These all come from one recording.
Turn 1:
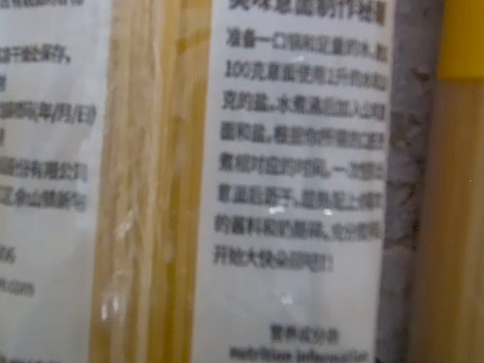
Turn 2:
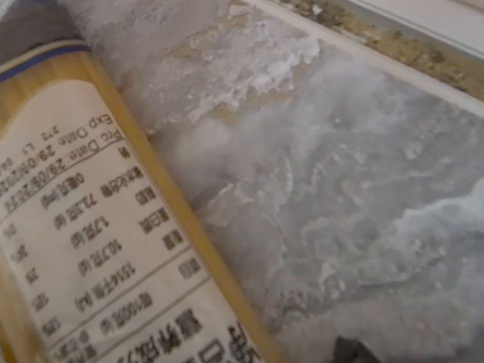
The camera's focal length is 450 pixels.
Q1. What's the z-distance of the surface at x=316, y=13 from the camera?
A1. about 13.3 cm

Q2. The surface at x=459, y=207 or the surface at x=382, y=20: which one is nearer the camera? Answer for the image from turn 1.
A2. the surface at x=382, y=20

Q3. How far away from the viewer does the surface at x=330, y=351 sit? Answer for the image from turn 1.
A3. about 7.2 cm

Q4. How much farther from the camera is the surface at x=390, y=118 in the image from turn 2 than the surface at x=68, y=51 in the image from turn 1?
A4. 5.0 cm

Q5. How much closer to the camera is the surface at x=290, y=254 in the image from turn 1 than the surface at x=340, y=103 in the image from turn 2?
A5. 4.3 cm

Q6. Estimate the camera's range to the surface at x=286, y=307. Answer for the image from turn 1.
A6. about 6.9 cm

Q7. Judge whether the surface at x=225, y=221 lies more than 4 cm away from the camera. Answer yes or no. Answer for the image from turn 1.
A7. yes

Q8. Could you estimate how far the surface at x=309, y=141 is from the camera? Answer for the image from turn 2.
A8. about 11.3 cm

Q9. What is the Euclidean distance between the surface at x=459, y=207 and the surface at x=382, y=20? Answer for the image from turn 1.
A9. about 4.0 cm

